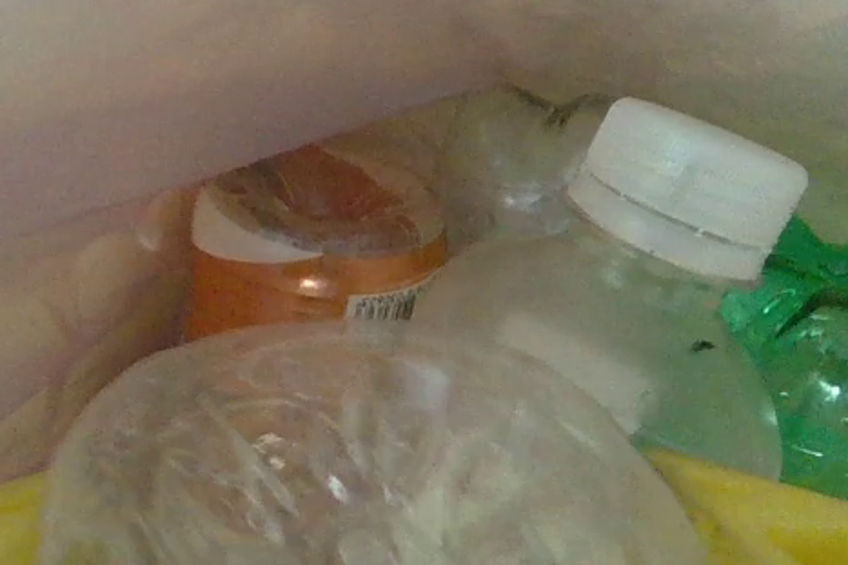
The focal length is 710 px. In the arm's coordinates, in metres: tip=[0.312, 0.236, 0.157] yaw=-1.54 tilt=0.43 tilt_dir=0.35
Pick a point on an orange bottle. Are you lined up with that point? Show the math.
Orange bottle: at (307, 269)
Spot straight below the gripper: (361, 492)
Gap right in the image ≈ -0.015 m
Gap up in the image ≈ 0.024 m
Image right, in the arm's axes = (cos(yaw), sin(yaw)) = (cos(-1.54), sin(-1.54)) = (0.031, -1.000)
Image up, in the arm's axes = (-sin(yaw), cos(yaw)) = (1.000, 0.031)
Move = gap right × image right + gap up × image up = -0.015 × (0.031, -1.000) + 0.024 × (1.000, 0.031) = (0.024, 0.016) m
New position = tip + move = (0.312, 0.236) + (0.024, 0.016) = (0.336, 0.252) m
Length of the move = √(0.024² + 0.016²) = 0.029 m
Lined up (within 0.02 m)? 0.029 ≥ 0.02, so no
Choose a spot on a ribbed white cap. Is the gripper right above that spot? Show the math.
Ribbed white cap: at (680, 197)
Spot straight below the gripper: (361, 492)
Gap right in the image ≈ 0.042 m
Gap up in the image ≈ 0.038 m
Image right, in the arm's axes = (cos(yaw), sin(yaw)) = (cos(-1.54), sin(-1.54)) = (0.031, -1.000)
Image up, in the arm's axes = (-sin(yaw), cos(yaw)) = (1.000, 0.031)
Move = gap right × image right + gap up × image up = 0.042 × (0.031, -1.000) + 0.038 × (1.000, 0.031) = (0.039, -0.041) m
New position = tip + move = (0.312, 0.236) + (0.039, -0.041) = (0.351, 0.195) m
Length of the move = √(0.039² + (-0.041)²) = 0.057 m
Lined up (within 0.02 m)? 0.057 ≥ 0.02, so no
